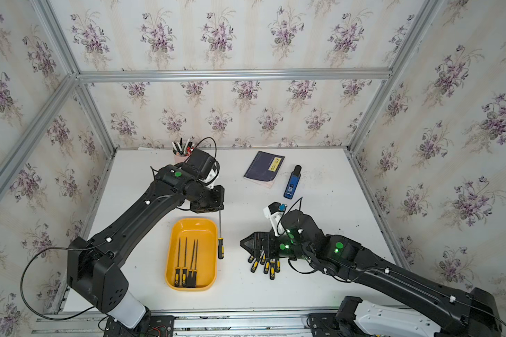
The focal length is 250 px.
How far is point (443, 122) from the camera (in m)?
0.790
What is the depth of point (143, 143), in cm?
124.6
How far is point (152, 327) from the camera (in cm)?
74.3
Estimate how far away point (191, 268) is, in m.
0.857
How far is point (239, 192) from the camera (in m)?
1.089
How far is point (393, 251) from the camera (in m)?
0.932
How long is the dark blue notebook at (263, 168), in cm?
19.2
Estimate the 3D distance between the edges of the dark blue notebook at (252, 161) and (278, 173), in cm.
13.1
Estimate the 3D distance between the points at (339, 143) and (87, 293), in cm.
121.6
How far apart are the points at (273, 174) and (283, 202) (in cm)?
12.7
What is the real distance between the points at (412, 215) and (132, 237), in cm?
95.4
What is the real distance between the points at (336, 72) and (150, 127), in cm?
82.3
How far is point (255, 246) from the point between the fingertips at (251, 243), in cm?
10.2
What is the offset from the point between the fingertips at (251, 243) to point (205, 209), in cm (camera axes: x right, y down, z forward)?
-13.1, -10.7, -4.7
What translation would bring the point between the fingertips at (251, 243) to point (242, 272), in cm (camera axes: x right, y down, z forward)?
-1.7, 13.2, 11.5
